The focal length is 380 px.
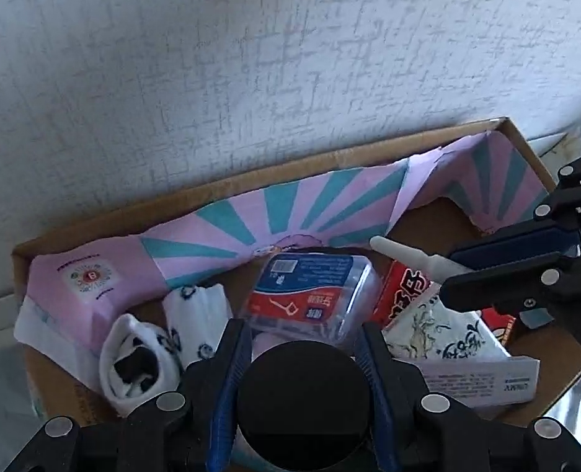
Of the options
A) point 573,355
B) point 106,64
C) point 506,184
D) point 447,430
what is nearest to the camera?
point 447,430

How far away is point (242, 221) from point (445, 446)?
15.6cm

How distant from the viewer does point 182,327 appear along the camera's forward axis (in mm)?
193

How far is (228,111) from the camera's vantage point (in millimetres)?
158

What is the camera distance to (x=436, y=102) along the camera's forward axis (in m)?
0.208

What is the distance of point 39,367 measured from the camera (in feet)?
0.462

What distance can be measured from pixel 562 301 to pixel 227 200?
0.491 feet

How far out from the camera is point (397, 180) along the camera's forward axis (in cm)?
21.8

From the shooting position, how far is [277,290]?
20.4 cm

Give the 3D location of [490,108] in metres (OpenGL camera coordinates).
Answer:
(0.140, 0.093, -0.234)

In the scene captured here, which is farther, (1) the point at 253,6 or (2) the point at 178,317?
(2) the point at 178,317

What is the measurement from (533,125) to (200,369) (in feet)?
1.119

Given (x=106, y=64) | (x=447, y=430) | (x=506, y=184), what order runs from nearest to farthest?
(x=447, y=430) < (x=106, y=64) < (x=506, y=184)

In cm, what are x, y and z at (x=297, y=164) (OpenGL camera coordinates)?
(0.4, 3.6, -18.8)

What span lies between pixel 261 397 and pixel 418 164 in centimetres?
17.1

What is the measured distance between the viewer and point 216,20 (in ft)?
0.385

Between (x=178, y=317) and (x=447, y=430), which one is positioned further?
(x=178, y=317)

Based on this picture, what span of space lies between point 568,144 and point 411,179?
0.920 feet

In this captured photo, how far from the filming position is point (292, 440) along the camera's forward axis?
0.084 m

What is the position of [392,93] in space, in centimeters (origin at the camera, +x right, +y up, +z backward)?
(5.4, 7.6, -18.9)

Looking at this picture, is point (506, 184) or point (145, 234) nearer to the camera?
point (145, 234)

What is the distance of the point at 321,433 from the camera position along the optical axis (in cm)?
8.4

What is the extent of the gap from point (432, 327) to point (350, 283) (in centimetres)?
4.6
